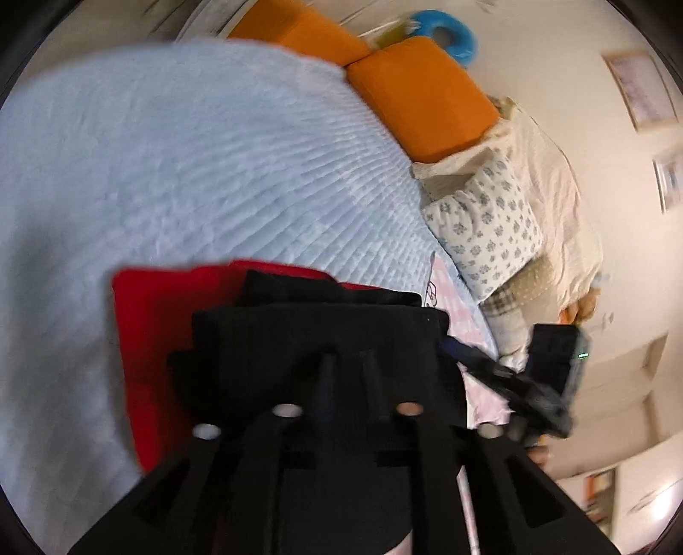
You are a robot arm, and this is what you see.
[request] Can you tell if the bed at [192, 149] is more than 20 in away from the camera? Return JSON.
[reply] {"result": false}
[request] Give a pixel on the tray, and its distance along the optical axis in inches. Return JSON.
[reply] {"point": null, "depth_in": null}
[request] How much extra depth does point [339, 249] have over the folded black garment at [324, 337]? (in inches) Return JSON.
[reply] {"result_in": 8.0}
[request] Pick the farther one: the red garment at [157, 324] or point [458, 250]. Return JSON.
[reply] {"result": "point [458, 250]"}
[request] Can you tell if point [240, 338] is closer to the camera than point [439, 157]? Return JSON.
[reply] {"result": true}
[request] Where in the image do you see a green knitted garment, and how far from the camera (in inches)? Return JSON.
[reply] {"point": null, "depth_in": null}
